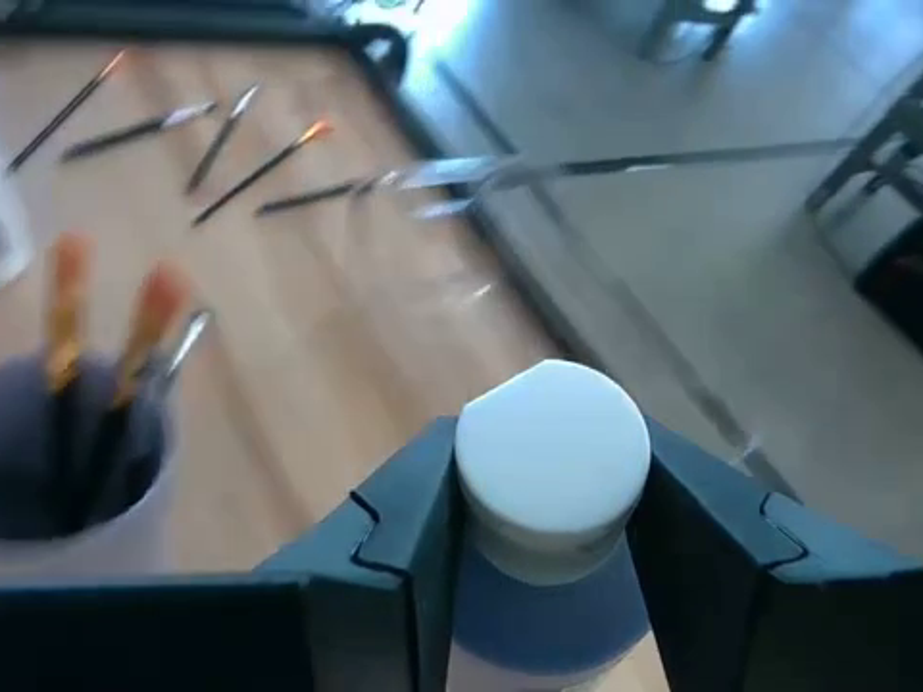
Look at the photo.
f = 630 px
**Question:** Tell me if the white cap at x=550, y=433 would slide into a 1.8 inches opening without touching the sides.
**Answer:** Yes.

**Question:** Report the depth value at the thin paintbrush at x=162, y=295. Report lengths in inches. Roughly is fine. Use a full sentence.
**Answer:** In this image, the depth of the thin paintbrush at x=162, y=295 is roughly 8 inches.

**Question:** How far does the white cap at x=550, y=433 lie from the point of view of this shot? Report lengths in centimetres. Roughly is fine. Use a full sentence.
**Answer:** The camera sees the white cap at x=550, y=433 at a depth of 9 centimetres.

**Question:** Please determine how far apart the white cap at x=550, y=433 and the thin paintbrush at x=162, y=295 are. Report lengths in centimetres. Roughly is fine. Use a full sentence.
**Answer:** The segment joining the white cap at x=550, y=433 and the thin paintbrush at x=162, y=295 has a length of 16 centimetres.

